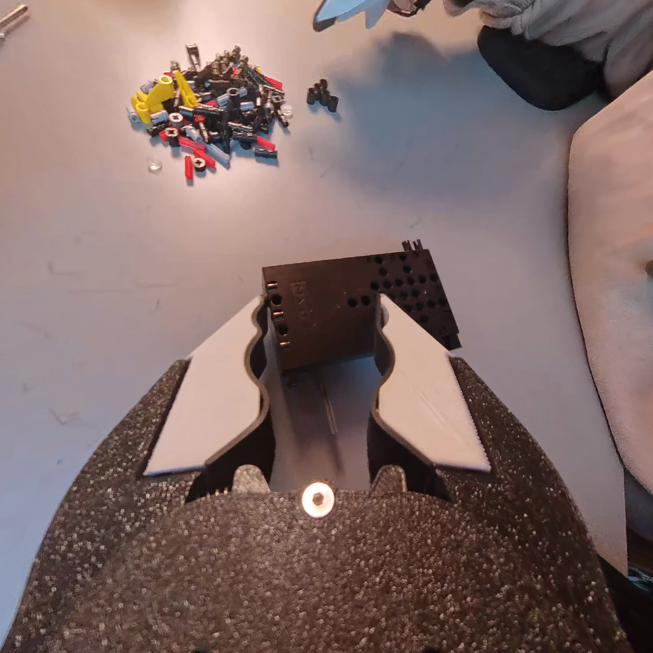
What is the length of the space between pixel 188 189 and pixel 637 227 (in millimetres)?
308

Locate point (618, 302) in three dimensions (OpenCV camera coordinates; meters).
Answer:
(0.204, -0.017, 0.192)

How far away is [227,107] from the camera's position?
0.18 meters

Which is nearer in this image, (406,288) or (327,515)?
(327,515)

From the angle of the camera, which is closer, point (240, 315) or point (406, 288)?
point (240, 315)

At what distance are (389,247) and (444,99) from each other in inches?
7.15

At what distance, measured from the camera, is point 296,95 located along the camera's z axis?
0.22 meters

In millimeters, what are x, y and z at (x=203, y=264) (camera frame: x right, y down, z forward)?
(-73, -37, 164)

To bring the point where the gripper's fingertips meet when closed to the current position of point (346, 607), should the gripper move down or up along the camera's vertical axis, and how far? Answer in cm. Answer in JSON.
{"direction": "down", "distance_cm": 5.5}

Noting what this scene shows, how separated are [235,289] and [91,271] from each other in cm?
7.5

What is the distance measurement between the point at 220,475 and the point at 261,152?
0.661ft

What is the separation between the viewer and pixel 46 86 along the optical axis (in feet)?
0.57

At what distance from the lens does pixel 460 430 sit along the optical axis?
0.07 m

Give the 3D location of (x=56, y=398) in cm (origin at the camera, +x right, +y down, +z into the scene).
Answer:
(-12.7, 3.4, 12.9)

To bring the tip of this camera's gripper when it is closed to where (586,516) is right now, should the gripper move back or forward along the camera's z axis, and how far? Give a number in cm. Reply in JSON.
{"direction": "forward", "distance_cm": 1.9}

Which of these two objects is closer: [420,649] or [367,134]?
[420,649]

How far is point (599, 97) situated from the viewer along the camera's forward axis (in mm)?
324

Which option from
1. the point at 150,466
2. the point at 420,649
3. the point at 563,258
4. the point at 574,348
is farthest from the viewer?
the point at 563,258

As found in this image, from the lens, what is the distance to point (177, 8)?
21.5 centimetres

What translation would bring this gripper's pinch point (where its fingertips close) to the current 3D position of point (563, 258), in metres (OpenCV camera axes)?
(0.202, -0.044, 0.081)

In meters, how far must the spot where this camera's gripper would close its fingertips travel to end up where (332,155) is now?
0.13

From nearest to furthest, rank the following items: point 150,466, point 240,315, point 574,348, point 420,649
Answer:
point 420,649 → point 150,466 → point 240,315 → point 574,348

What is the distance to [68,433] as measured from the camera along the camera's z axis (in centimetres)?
12.7

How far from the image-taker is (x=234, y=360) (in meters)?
0.09

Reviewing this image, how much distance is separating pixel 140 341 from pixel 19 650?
0.409ft

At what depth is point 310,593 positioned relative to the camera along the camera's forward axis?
41mm

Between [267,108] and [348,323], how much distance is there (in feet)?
0.58
